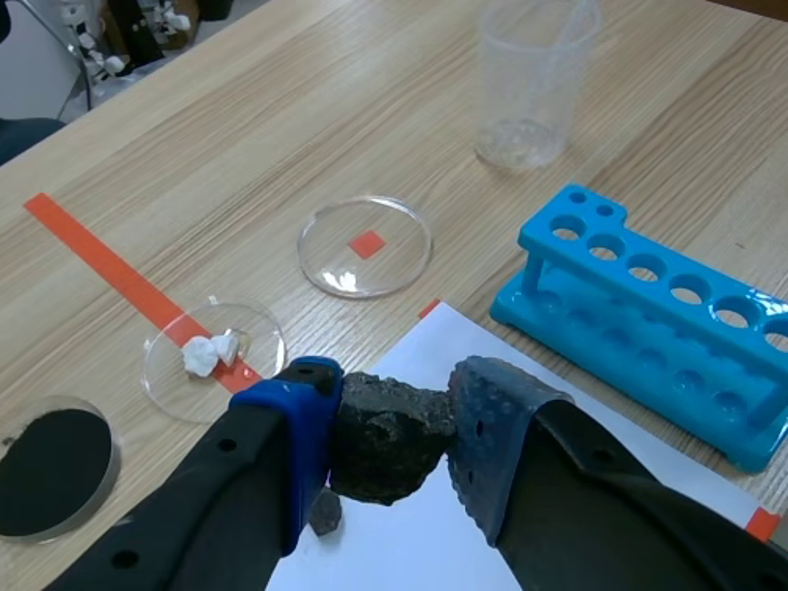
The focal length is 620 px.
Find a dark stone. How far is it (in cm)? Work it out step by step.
Position in the image: (392, 431)
Endpoints: (377, 503), (405, 385)
Size in the image = sqrt((405 - 377)**2 + (503 - 385)**2) = 121 px
Real size ~ 2.9 cm
Distance = focal length * real size / size in the image = 620 * 2.9 / 121 = 14.9 cm
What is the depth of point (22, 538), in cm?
33.3
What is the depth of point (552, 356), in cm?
36.0
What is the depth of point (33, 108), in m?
1.68
